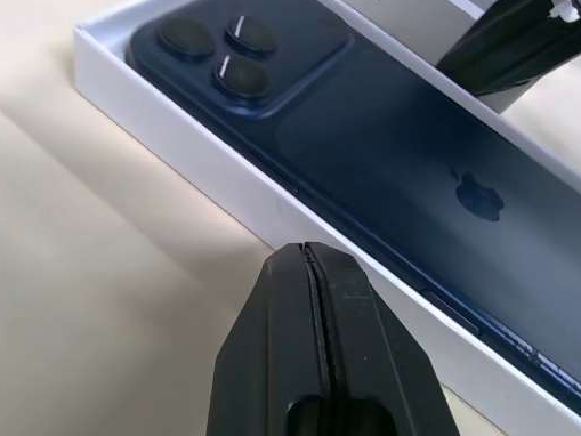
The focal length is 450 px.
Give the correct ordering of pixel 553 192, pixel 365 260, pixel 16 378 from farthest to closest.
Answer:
1. pixel 553 192
2. pixel 365 260
3. pixel 16 378

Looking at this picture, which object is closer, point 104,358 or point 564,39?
point 104,358

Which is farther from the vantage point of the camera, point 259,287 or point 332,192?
point 332,192

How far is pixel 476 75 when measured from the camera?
6.58 inches

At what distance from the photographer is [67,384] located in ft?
0.26

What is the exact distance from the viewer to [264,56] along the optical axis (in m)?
0.12

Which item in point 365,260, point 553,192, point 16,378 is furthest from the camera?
point 553,192

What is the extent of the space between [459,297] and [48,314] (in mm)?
86

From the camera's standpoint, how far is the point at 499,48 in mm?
161

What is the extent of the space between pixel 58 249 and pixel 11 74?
52mm

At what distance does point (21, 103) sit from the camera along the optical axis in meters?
0.11

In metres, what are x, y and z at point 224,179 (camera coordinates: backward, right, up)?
(-0.108, -0.016, 0.009)

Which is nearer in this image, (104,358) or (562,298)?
(104,358)

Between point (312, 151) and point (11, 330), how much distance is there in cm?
7.5

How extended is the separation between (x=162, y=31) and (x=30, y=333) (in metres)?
0.08

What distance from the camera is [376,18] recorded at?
19.0 cm

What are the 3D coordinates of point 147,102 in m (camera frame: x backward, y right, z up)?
(-0.105, -0.034, 0.027)

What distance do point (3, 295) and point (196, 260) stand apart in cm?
4.0

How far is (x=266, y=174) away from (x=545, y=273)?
0.08m

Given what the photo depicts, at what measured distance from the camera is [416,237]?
108 millimetres

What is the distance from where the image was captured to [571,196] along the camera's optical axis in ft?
0.48

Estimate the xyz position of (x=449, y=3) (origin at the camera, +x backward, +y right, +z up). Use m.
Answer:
(-0.180, 0.062, 0.084)

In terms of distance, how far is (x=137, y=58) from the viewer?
0.11m
